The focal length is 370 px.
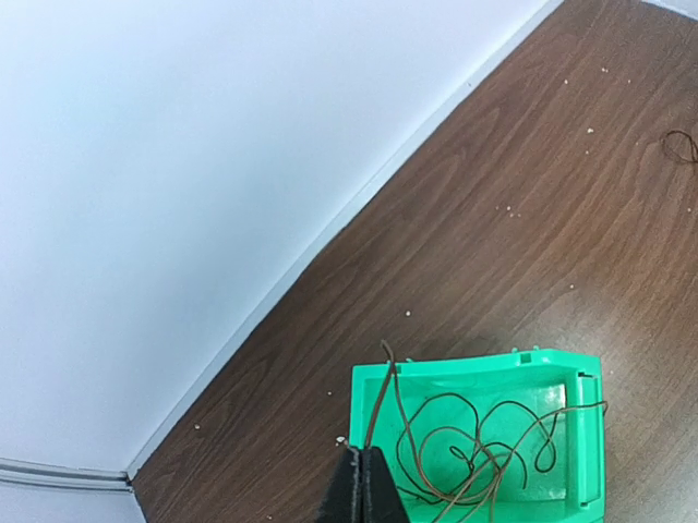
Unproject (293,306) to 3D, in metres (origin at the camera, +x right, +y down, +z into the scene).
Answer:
(-0.074, 0.039, 0.417)

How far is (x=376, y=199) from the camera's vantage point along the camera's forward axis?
0.420 m

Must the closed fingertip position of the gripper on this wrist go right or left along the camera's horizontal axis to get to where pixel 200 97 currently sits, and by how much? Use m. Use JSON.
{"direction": "left", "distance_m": 0.138}

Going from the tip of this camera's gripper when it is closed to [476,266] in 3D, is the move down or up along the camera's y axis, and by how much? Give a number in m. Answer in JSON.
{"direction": "up", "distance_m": 0.059}

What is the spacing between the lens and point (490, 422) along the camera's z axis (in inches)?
10.75

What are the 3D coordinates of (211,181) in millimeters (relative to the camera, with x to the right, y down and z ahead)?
(-141, -88, 327)

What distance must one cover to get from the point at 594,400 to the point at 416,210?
259 millimetres

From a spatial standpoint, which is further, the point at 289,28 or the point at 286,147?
the point at 286,147

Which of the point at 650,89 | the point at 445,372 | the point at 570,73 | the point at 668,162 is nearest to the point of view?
the point at 445,372

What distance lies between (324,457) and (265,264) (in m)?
0.228

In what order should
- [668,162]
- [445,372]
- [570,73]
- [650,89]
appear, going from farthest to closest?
[570,73], [650,89], [668,162], [445,372]

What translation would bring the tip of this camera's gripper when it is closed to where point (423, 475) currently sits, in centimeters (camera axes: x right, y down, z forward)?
(5.3, 11.4, 17.5)

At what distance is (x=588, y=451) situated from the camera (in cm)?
19.6

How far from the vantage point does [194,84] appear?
0.264 meters

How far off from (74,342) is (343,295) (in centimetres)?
30.8

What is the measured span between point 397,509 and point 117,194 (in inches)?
12.93

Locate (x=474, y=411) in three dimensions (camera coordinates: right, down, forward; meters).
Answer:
(0.098, 0.116, 0.281)

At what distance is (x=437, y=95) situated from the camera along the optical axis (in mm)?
432

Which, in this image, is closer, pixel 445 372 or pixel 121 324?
pixel 445 372

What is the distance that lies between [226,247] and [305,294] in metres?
0.104

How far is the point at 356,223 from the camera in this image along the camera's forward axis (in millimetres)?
421

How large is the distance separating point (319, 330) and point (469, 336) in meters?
0.160

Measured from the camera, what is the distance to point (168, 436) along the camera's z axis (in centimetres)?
43.9

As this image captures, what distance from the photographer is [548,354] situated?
20.7cm

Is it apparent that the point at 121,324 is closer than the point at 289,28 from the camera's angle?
No

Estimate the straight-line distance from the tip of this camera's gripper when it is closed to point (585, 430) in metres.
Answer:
0.197

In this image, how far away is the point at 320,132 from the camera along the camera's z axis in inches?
14.54
